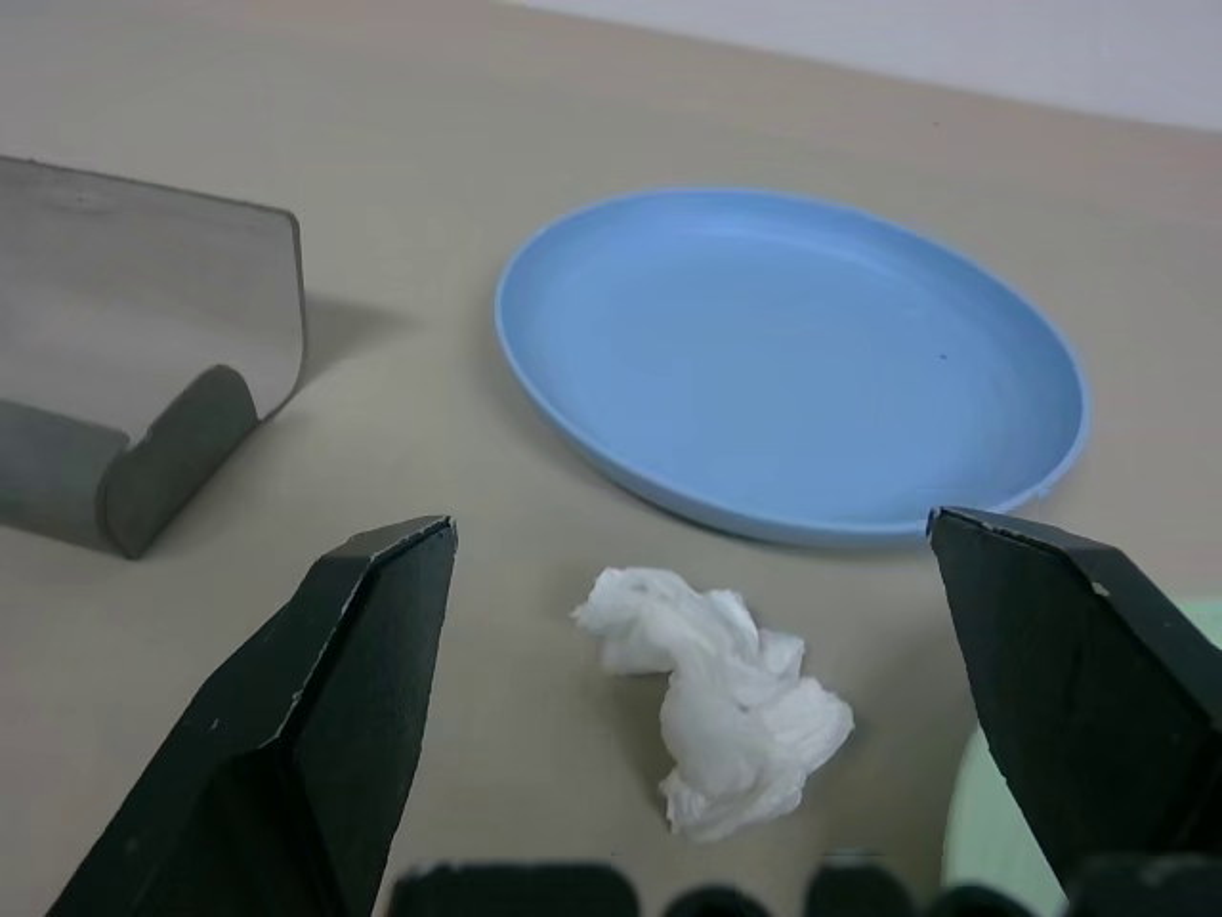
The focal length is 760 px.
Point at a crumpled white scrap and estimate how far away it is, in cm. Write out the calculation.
Position in the image: (715, 694)
Endpoints: (668, 571), (782, 815)
Apparent size = sqrt((782 - 668)^2 + (815 - 571)^2) = 269 px
Real size: about 5.1 cm
Distance = focal length * real size / apparent size = 760 * 5.1 / 269 = 14.4 cm
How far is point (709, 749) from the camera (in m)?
0.14
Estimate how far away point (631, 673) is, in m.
0.16
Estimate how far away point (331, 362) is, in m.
0.24
